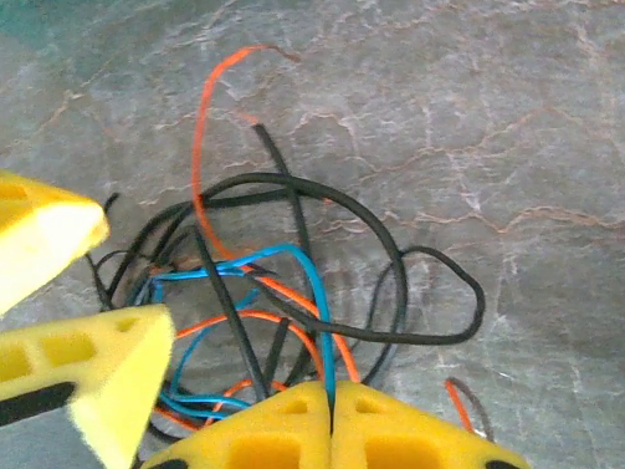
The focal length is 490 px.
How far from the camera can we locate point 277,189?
6.53 inches

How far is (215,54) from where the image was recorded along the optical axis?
181 millimetres

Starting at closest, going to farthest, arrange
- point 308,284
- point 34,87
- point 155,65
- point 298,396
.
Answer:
point 298,396 → point 308,284 → point 155,65 → point 34,87

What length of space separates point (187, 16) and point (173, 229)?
8.3 centimetres

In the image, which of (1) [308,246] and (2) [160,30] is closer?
(1) [308,246]

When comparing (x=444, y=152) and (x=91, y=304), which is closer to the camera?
(x=444, y=152)

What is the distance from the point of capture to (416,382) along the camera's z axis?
140 millimetres

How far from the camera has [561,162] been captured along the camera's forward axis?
0.12m

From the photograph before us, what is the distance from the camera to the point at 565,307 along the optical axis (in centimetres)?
11.9

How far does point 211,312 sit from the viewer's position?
0.597 feet

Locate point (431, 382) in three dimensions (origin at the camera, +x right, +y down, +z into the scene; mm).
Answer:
(34, 42, 138)

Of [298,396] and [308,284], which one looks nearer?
[298,396]

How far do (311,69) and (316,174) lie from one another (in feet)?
0.12

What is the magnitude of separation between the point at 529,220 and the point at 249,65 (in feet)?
0.36

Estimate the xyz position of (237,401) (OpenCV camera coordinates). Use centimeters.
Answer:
(-2.6, 5.8, 17.2)

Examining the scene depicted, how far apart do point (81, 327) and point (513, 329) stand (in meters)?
0.11

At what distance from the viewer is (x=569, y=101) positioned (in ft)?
0.39

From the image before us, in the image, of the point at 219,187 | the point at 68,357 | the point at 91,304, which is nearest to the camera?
the point at 68,357

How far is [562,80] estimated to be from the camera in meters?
0.12

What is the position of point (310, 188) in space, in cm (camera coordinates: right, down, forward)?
(-0.1, -1.5, 15.8)

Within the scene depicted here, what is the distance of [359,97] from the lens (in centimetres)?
15.0

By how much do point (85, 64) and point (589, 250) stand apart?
22.0 centimetres

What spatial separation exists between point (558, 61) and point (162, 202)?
14.8 cm
